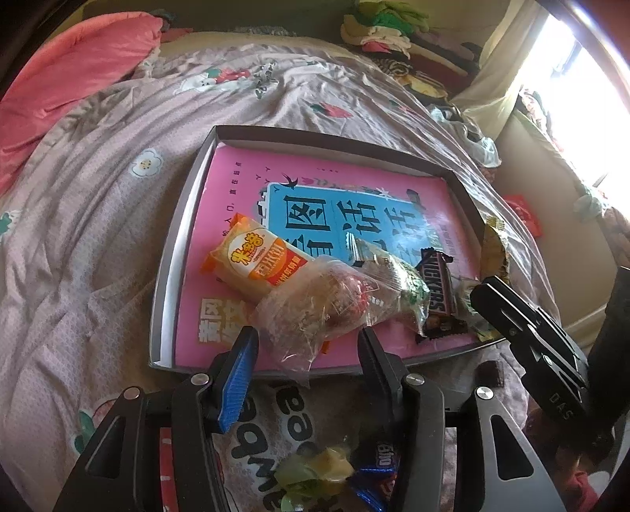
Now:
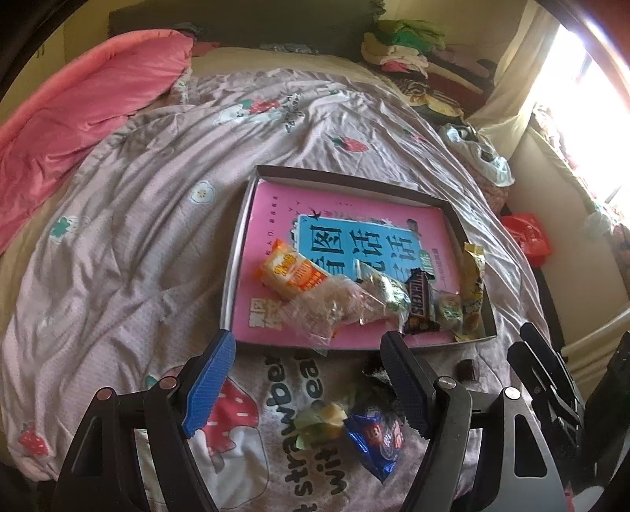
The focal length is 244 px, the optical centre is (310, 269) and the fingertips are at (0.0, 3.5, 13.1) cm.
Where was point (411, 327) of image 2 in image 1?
[429, 328]
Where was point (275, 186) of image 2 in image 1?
[239, 151]
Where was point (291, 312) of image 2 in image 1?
[258, 316]
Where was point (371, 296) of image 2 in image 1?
[378, 283]
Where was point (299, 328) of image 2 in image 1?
[271, 340]
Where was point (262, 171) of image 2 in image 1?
[222, 133]
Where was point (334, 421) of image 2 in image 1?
[333, 476]
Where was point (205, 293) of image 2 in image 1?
[137, 295]
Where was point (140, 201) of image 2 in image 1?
[76, 182]
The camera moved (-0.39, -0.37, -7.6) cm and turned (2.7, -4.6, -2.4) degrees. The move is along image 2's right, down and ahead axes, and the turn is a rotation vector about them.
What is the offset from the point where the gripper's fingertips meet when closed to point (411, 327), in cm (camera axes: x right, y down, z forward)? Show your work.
Match in image 1: (429, 328)
Lens distortion: significant, but it mostly cancels in the depth
Without the rotation = (429, 328) rotated by (-2.7, 4.6, 2.4) degrees = (453, 349)
Shift in x = 453 − 411 = 42 px
Pixels from centre = 453 − 310 = 143 px
Depth = (focal length × move right − pixels from centre × move ahead) / shift = (244 × (-0.39) − 143 × (-7.6)) / 42 = (-95.16 − (-1086.8)) / 42 = 991.64 / 42 = 23.6 cm
Right of the camera ≈ 10.7 cm
Down from the camera ≈ 6.1 cm
Offset = (right, down, depth) − fingertips = (10.7, 6.1, 23.6) − (0.0, 3.5, 13.1) = (10.7, 2.6, 10.5) cm
Between the fingers? no
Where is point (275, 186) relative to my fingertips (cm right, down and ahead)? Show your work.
Match in image 1: (239, 151)
Lens distortion: too large to triangulate
Depth by eye ≈ 30.9 cm
Right of the camera ≈ -4.6 cm
Down from the camera ≈ -11.0 cm
Offset = (right, down, depth) − fingertips = (-4.6, -11.0, 30.9) − (0.0, 3.5, 13.1) = (-4.6, -14.5, 17.8) cm
Between the fingers? no
